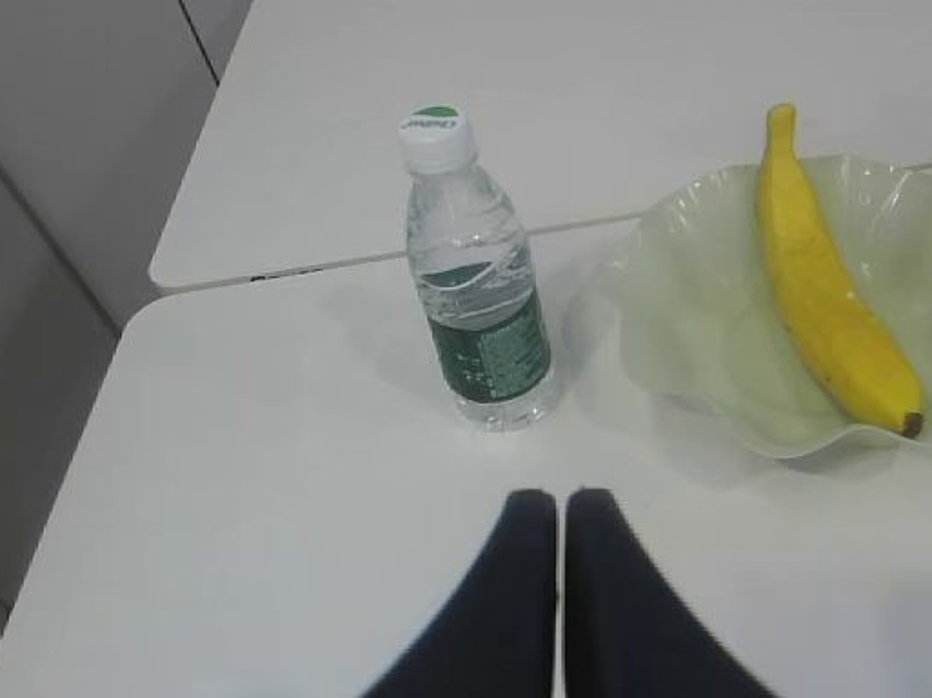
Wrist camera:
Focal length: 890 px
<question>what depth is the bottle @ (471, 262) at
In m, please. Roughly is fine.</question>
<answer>0.40</answer>
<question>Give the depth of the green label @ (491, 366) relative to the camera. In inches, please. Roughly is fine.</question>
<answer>17</answer>
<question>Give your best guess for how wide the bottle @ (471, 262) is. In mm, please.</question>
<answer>55</answer>
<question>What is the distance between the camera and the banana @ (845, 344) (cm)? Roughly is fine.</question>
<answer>43</answer>
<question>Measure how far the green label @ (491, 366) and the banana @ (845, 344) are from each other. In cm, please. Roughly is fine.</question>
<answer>17</answer>
